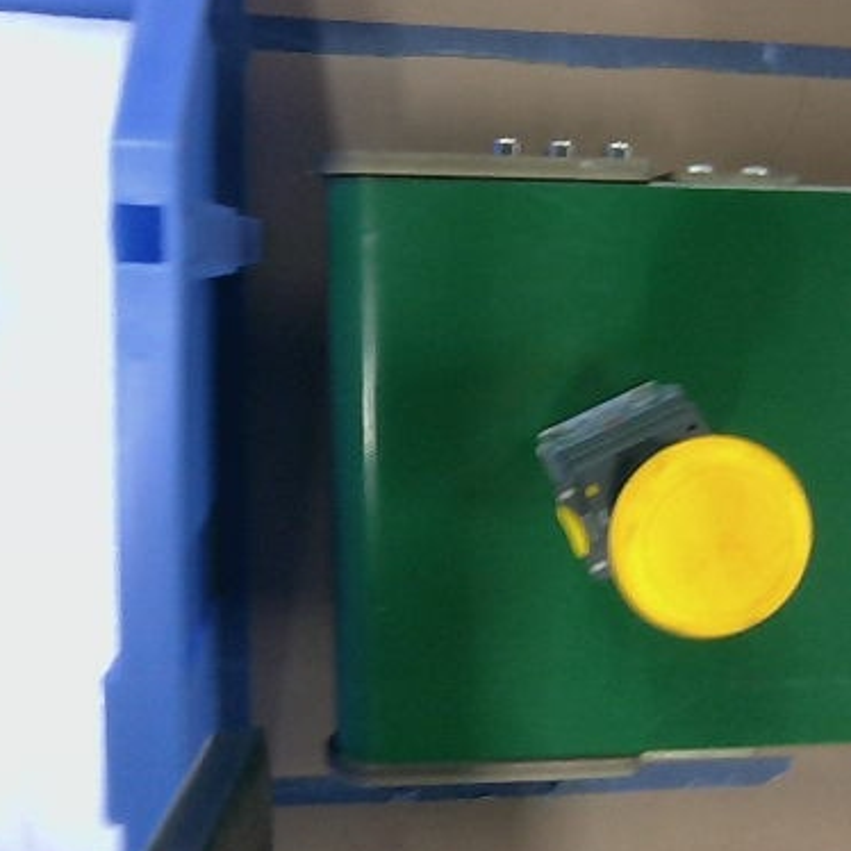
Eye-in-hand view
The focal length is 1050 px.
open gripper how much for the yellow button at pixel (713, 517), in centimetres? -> Approximately 4.2 cm.
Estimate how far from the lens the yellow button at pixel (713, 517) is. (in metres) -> The depth is 0.216 m.
